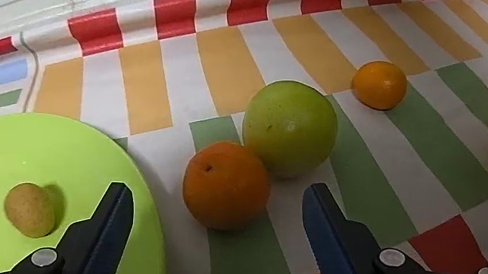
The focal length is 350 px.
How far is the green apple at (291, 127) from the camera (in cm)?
17.7
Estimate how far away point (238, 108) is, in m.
0.232
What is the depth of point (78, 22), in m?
0.273
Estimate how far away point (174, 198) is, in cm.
18.3
